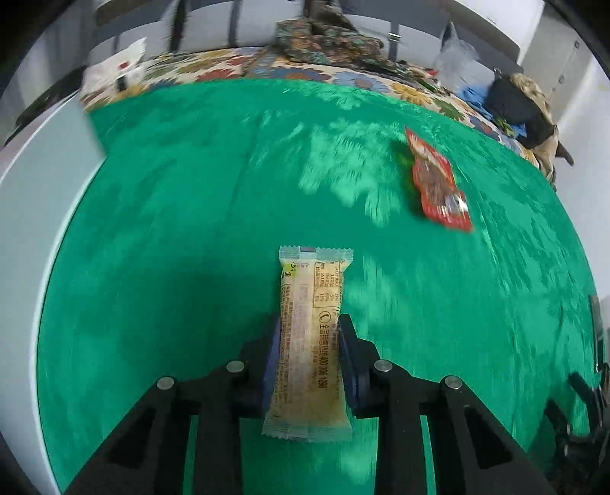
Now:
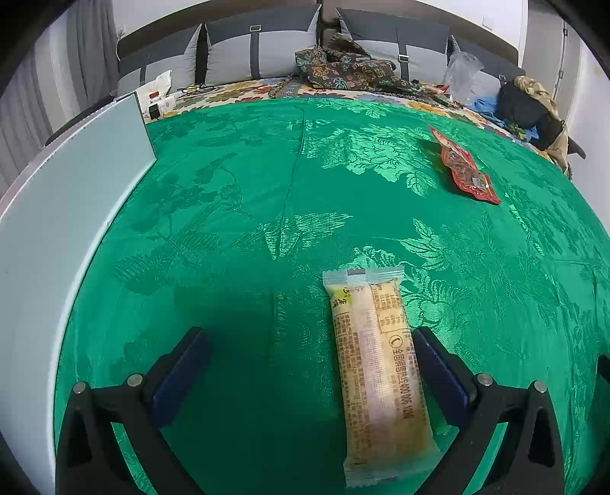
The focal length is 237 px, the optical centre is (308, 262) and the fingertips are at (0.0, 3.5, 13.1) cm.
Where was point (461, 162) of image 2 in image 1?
[435, 178]
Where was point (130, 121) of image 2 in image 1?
[74, 128]
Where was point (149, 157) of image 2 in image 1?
[98, 158]
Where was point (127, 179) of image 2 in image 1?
[80, 179]
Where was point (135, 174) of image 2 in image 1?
[88, 173]
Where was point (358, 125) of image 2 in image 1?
[324, 119]
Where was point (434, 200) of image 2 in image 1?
[394, 230]
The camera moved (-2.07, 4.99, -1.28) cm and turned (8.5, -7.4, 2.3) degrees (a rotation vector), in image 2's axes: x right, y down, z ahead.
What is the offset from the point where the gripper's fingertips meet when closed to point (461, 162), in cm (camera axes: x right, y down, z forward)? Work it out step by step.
Same point in image 1: (435, 178)
Lens distortion: too large to triangulate
Estimated depth ≈ 19.7 cm
Right of the camera ≈ 16.4 cm
Down from the camera ≈ -10.7 cm
From the fingertips = (right, down, depth) − fingertips = (16.4, -10.7, 19.7) − (0.0, 3.5, 13.1) = (16.4, -14.2, 6.6) cm
Between the fingers? no
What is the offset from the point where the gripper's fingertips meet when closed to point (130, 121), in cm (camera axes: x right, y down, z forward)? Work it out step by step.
Same point in image 1: (74, 128)
Lens distortion: large, but it has little effect on this depth
Without the rotation = (74, 128) rotated by (-8.5, 7.4, -2.3) degrees = (136, 189)
Shift in y = 189 − 121 = 68 px
Pixels from centre = 189 − 262 = -73 px
Depth = (focal length × move down − pixels from centre × move ahead) / shift = (237 × 4.99 − (-73) × (-1.28)) / 68 = (1182.63 − 93.44) / 68 = 1089.19 / 68 = 16.0 cm
Right of the camera ≈ -18.6 cm
Down from the camera ≈ -14.8 cm
From the fingertips = (right, down, depth) − fingertips = (-18.6, -14.8, 16.0) − (0.0, 3.5, 13.1) = (-18.6, -18.3, 2.9) cm
Between the fingers? no
